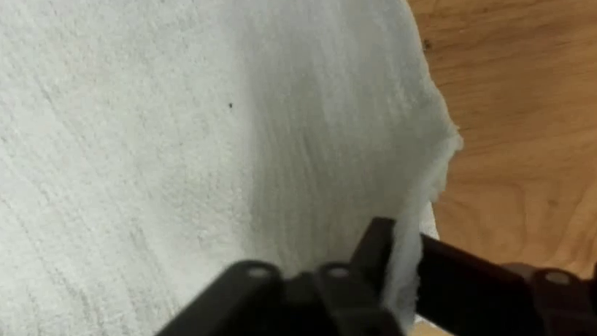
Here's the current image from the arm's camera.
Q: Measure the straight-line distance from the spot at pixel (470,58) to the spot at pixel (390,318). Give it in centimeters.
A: 17.3
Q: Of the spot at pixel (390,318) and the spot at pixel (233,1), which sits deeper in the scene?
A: spot at pixel (233,1)
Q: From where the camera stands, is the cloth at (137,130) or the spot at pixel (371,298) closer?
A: spot at pixel (371,298)
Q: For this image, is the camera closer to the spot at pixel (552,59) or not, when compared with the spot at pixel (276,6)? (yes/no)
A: no
